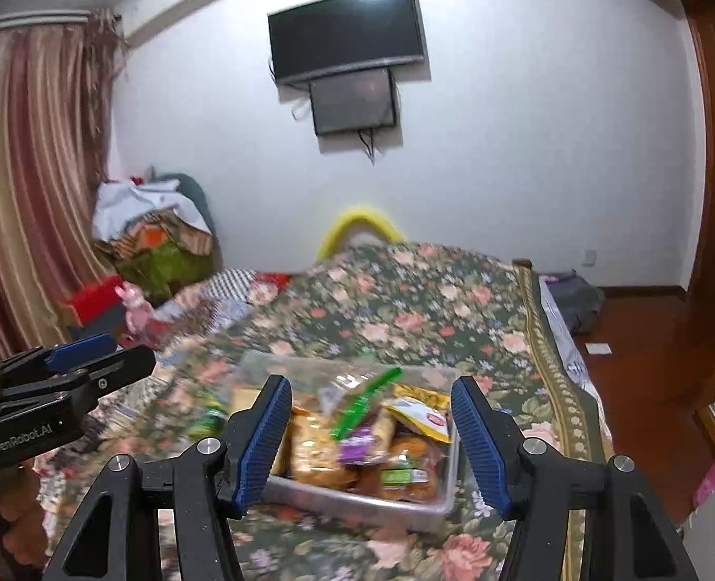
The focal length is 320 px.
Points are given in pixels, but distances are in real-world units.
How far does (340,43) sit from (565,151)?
3.914 ft

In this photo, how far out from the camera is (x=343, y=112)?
133.8 centimetres

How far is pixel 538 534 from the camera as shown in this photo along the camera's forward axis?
0.152 feet

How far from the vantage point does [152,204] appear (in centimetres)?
147.2

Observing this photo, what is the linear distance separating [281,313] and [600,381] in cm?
125.0

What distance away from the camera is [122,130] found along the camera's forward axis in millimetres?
1608

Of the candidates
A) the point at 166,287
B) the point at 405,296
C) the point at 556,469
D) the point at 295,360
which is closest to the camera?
the point at 556,469

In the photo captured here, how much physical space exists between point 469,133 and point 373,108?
1.512 feet

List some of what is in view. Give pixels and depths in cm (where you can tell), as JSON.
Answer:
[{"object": "clear plastic bin", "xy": [369, 507]}, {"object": "yellow pouch", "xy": [424, 413], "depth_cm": 27.7}, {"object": "green-purple wrapper", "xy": [358, 418], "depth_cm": 24.8}]

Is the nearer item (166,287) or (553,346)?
(553,346)

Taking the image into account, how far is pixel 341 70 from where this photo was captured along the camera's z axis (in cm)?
124.9

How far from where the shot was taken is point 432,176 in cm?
147.2

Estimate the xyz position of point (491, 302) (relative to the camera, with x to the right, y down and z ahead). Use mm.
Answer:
(275, 23, 629)

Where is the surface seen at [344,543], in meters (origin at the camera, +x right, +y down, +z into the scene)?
(-0.014, 0.229, 0.228)

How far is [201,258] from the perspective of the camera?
1.694m

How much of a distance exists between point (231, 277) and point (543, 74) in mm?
1682

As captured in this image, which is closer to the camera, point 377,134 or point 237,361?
point 237,361

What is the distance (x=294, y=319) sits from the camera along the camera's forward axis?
0.637m
